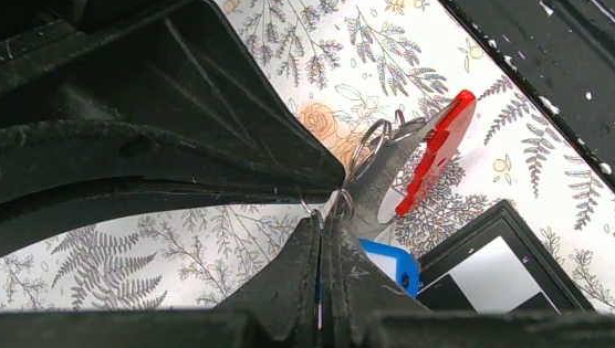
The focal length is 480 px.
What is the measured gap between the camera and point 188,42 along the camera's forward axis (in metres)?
0.151

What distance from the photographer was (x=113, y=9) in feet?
0.390

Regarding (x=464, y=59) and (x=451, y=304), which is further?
(x=464, y=59)

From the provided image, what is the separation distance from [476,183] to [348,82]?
10.9cm

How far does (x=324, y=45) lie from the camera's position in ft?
1.101

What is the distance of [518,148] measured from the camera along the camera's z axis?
0.918 ft

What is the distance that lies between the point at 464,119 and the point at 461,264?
3.83 inches

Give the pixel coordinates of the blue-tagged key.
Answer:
(386,261)

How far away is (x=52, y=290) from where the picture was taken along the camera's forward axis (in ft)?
1.356

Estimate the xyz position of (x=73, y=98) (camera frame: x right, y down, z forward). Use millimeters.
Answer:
(-52, -17, 108)

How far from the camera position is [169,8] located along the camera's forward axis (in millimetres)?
139

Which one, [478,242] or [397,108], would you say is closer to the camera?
[478,242]

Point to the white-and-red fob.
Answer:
[434,149]

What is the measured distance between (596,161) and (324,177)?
190 mm

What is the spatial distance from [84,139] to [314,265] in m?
0.055

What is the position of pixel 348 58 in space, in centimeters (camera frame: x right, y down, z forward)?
(2.9, -8.0, 32.7)

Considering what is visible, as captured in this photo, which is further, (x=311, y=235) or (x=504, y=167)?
(x=504, y=167)

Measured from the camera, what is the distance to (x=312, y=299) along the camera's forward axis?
0.083 meters

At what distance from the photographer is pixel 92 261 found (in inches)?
15.72
